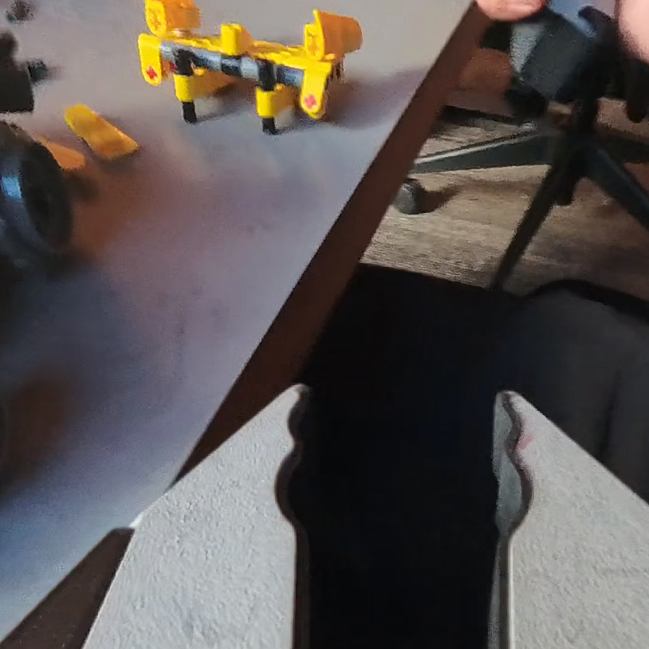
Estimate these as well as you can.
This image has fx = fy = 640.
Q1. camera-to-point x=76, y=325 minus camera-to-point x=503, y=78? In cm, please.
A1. About -153.9 cm.

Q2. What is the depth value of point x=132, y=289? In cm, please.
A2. About 20.6 cm.

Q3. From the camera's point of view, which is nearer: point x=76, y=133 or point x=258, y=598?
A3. Point x=258, y=598.

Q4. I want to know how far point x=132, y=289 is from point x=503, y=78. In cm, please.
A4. About 171.6 cm.

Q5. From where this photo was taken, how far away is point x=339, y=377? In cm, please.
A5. About 26.5 cm.

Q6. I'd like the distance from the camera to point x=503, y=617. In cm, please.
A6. About 7.1 cm.

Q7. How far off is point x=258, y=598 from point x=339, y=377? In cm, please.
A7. About 18.8 cm.

